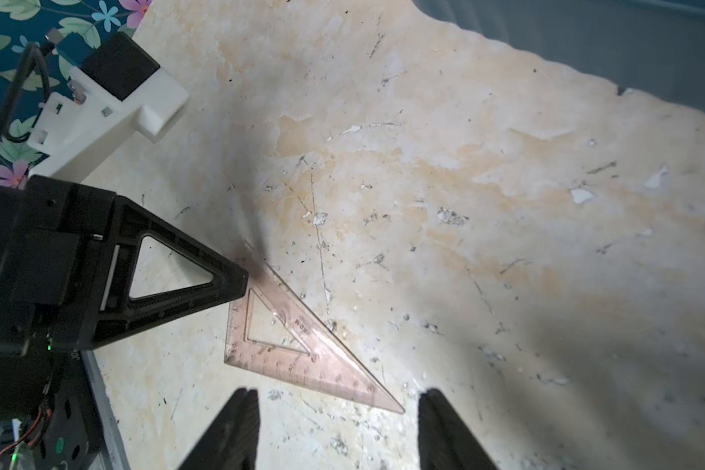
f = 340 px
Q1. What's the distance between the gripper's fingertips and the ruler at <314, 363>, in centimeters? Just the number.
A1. 9.2

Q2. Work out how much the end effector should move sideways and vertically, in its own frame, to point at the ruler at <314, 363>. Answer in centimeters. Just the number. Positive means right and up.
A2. -0.9, -6.2

